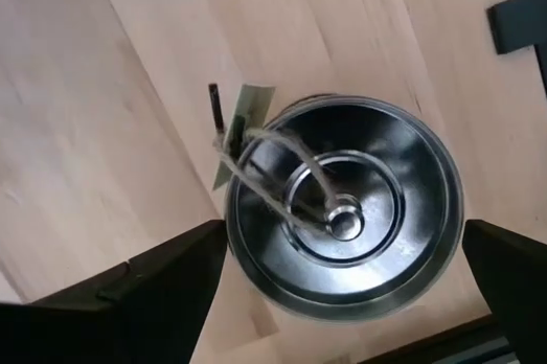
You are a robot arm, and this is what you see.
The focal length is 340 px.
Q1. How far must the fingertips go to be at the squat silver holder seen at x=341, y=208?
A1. Around 14 millimeters to the squat silver holder seen at x=341, y=208.

